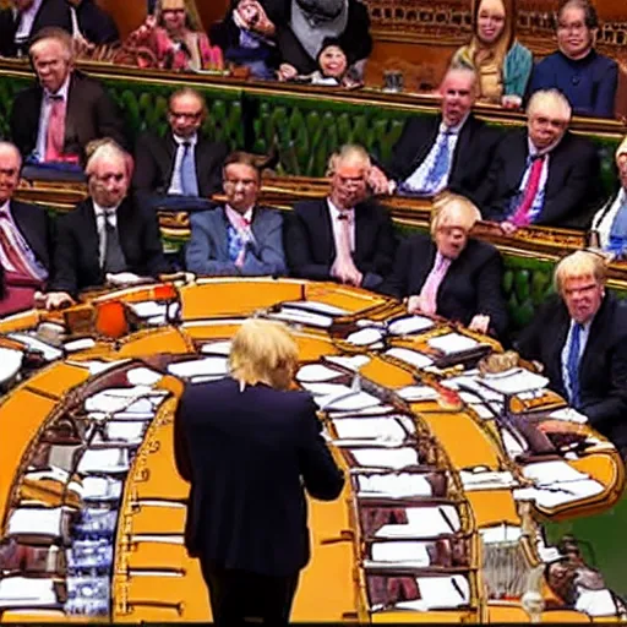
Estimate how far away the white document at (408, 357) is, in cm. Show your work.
Edge pixels: (390, 348), (430, 365)
True span ≈ 13.9 cm
Apparent span = sqrt((430 - 390)^2 + (365 - 348)^2) = 43 px
Focal length ≈ 2410 px
Distance from the camera = focal length * true span / apparent span = 2410 * 13.9 / 43 = 779.0 cm
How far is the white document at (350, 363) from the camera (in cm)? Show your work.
Edge pixels: (325, 360), (369, 357)
True span ≈ 13.9 cm
Apparent span = sqrt((369 - 325)^2 + (360 - 357)^2) = 44 px
Distance from the camera = focal length * true span / apparent span = 2410 * 13.9 / 44 = 761.3 cm
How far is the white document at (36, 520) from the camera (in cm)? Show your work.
Edge pixels: (7, 522), (67, 522)
True span ≈ 16.8 cm
Apparent span = 67 - 7 = 60 px
Distance from the camera = focal length * true span / apparent span = 2410 * 16.8 / 60 = 674.8 cm
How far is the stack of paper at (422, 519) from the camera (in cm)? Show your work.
Edge pixels: (374, 533), (460, 528)
True span ≈ 24.0 cm
Apparent span = sqrt((460 - 374)^2 + (533 - 528)^2) = 86 px
Distance from the camera = focal length * true span / apparent span = 2410 * 24.0 / 86 = 672.6 cm
